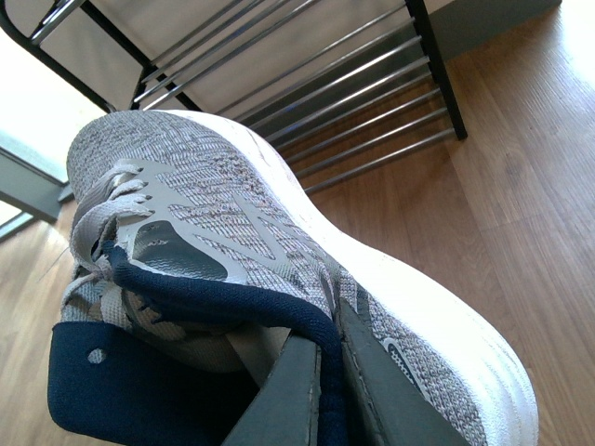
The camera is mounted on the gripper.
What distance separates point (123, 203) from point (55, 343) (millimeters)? Approximately 50mm.
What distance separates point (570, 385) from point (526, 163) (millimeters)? Approximately 337mm.
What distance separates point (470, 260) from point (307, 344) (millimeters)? Approximately 558mm.
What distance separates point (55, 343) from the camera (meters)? 0.119m, roughly.
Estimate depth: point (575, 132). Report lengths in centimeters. Its depth is about 58.3cm.
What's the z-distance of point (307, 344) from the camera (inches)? Approximately 3.0in.
